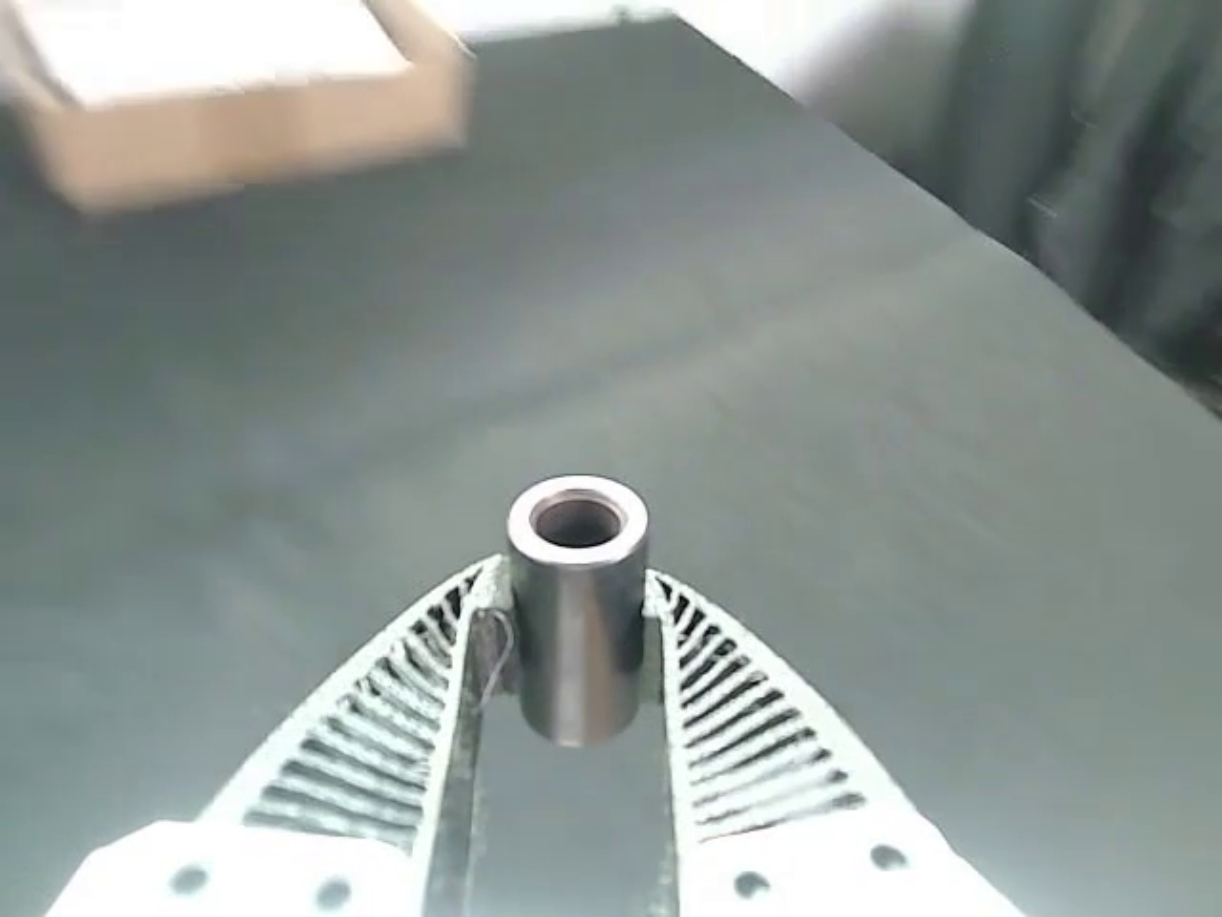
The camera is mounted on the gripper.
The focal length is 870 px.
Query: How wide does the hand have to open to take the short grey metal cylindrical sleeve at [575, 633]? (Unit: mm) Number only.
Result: 17
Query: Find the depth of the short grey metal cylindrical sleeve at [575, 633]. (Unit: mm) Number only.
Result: 117
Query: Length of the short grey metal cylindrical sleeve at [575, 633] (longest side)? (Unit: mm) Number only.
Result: 40
